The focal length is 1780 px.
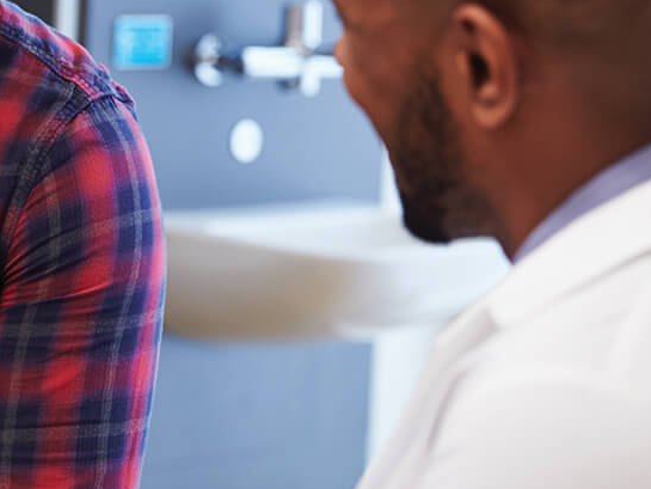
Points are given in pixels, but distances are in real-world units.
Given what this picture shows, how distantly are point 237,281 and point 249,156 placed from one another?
0.33 m

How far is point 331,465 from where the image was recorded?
281cm

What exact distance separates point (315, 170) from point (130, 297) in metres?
1.52

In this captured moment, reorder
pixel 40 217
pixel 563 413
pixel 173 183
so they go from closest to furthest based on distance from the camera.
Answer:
pixel 563 413 → pixel 40 217 → pixel 173 183

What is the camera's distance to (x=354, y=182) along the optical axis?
2.80m

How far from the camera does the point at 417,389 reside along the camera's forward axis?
78 cm

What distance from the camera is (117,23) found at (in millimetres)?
2406

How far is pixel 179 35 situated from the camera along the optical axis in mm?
2497

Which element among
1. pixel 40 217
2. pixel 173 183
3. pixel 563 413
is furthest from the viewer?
pixel 173 183

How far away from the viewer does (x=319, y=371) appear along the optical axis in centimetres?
275

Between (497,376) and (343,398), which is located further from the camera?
(343,398)

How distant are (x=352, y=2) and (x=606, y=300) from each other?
0.59 ft

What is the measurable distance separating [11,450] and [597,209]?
1.83 feet

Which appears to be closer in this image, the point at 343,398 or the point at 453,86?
the point at 453,86

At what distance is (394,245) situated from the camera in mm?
2651

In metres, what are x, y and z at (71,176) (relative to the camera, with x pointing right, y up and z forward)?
(-0.17, 0.05, 1.21)

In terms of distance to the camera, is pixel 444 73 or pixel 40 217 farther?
pixel 40 217

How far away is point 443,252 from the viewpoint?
2.36 m

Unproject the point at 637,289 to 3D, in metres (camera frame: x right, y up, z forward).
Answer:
(0.12, -0.02, 0.71)

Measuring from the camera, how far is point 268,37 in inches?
103

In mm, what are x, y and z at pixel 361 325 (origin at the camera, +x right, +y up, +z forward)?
(45, -105, 2325)

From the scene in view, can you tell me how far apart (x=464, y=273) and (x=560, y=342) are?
1.68 m

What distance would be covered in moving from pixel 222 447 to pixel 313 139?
1.59 ft
